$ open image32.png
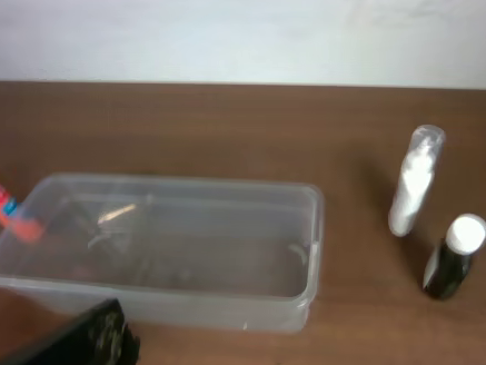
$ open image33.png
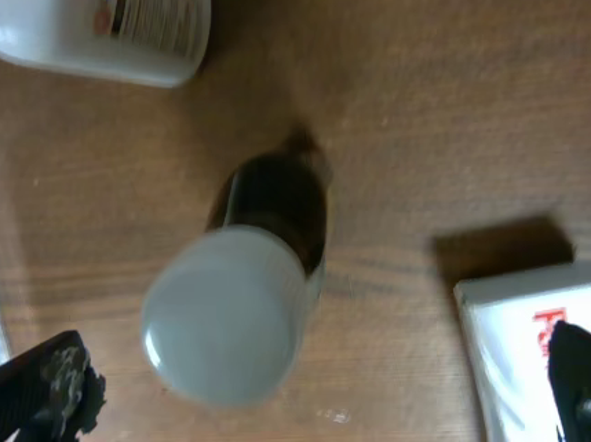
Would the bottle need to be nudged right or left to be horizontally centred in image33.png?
right
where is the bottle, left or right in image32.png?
right
